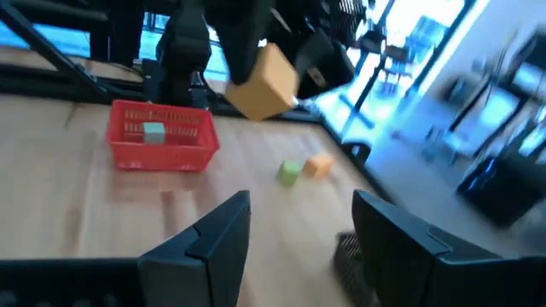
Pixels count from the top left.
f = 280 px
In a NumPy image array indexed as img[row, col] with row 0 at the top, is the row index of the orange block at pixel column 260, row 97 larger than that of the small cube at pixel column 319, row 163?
No.
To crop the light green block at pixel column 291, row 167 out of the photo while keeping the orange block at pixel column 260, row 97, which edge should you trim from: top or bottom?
Bottom.
